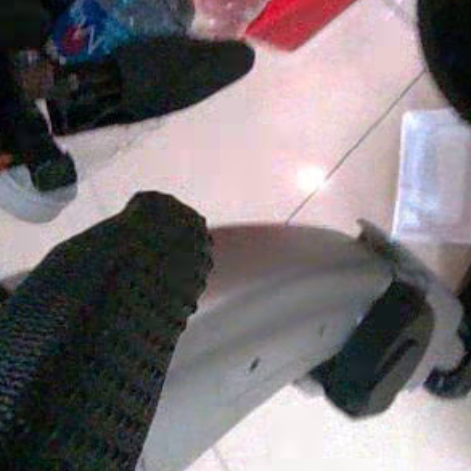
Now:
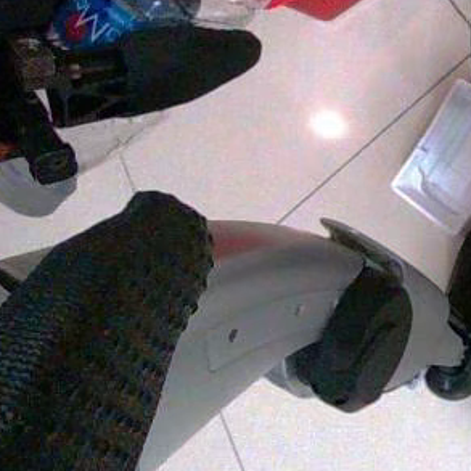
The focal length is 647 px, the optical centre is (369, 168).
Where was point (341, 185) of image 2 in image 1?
[325, 200]
